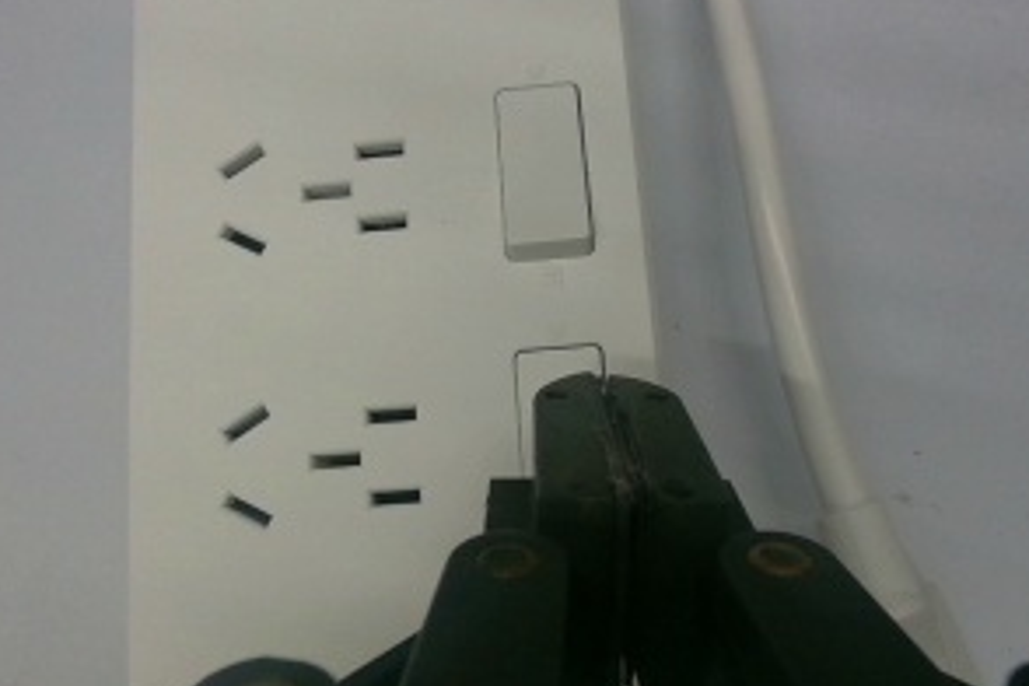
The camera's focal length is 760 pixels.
(1) How wide does the switch near x=537, y=110 measure?
Solution: 1.3 cm.
(2) how far between the switch near x=537, y=110 and the power strip near x=390, y=225
Solution: 3.0 cm.
